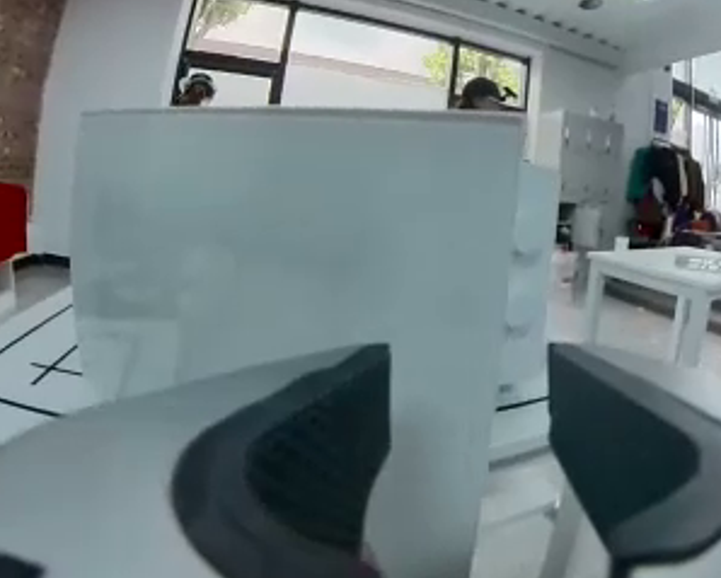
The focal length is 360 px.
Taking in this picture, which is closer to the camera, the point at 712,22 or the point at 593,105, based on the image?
the point at 712,22

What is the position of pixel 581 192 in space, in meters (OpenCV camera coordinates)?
(1.968, -0.793, 2.791)

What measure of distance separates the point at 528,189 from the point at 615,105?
4.004m

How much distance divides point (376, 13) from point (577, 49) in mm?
2128

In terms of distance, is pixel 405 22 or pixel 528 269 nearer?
pixel 528 269

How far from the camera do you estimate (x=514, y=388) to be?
0.376m

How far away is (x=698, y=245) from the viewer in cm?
252.4

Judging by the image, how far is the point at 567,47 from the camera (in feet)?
8.776

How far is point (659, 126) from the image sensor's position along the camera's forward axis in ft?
9.351

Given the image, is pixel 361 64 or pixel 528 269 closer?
pixel 528 269

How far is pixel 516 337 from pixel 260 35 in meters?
3.354

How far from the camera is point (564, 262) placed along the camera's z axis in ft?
10.289

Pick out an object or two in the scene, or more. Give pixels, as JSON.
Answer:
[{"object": "door panel", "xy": [301, 259]}]

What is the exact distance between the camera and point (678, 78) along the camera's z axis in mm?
2646

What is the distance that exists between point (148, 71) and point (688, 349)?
3601 mm

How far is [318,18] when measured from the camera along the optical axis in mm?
2720

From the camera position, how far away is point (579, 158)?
106.19 inches

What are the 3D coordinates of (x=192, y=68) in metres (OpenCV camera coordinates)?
(-1.501, -1.681, 2.684)
